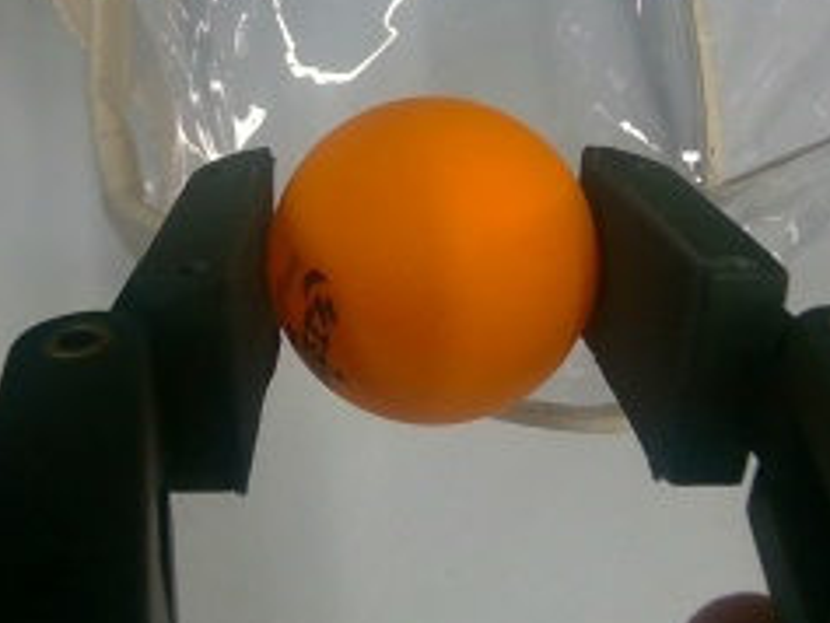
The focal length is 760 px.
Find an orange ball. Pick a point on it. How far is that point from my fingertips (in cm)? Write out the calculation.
Where the fingertips would meet: at (433, 271), depth ≈ 11.2 cm
Orange ball: at (432, 236), depth ≈ 8.3 cm
Forward = object depth - fingertip depth = 8.3 - 11.2 = -2.9 cm
Right of the fingertips ≈ -0.2 cm
Down from the fingertips ≈ -0.6 cm
Straight-line distance = √(forward² + right² + down²) = √((-2.9)² + (-0.2)² + (-0.6)²) = 3.0 cm
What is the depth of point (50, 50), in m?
0.339
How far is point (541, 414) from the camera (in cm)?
10.6
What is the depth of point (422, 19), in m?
0.343
